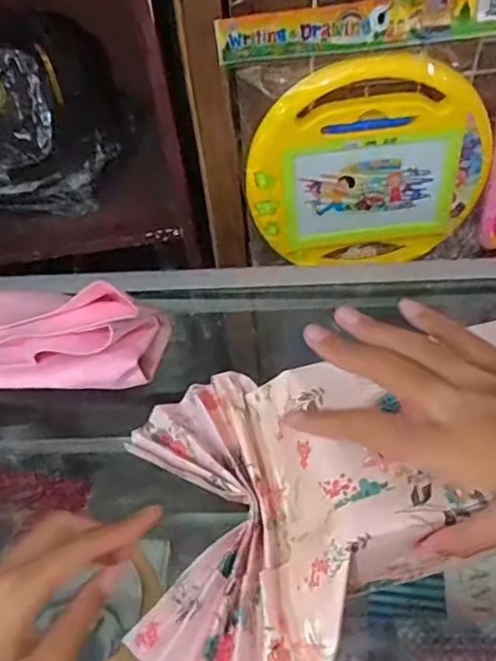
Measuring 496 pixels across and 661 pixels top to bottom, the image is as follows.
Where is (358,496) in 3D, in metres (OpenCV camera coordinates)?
(0.056, 0.083, 0.292)

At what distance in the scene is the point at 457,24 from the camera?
61.2 centimetres

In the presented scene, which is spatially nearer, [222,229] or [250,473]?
[250,473]

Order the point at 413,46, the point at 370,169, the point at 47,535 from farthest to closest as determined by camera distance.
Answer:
the point at 370,169, the point at 413,46, the point at 47,535

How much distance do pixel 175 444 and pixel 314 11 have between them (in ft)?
1.447

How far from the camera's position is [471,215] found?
2.535 feet

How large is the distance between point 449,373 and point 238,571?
162 millimetres

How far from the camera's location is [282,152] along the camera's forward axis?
69.6 centimetres

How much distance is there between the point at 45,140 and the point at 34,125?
0.022m

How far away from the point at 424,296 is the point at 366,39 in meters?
0.259

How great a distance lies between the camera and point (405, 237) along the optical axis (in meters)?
0.801

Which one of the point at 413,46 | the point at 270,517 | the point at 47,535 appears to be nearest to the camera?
the point at 47,535

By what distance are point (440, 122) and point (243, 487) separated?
1.643 ft

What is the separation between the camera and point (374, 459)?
0.990 ft

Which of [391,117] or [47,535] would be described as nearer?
[47,535]

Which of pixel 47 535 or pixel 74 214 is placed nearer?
pixel 47 535

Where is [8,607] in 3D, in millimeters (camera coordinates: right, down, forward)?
(-111, 128, 265)

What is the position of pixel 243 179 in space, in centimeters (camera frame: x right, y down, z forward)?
(-0.5, -18.0, 73.8)

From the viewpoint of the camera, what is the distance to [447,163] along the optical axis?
710 mm

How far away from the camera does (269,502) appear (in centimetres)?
36.1

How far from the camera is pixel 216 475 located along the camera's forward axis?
1.210 ft

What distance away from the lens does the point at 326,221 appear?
76.8cm

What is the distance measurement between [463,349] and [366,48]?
1.476 feet
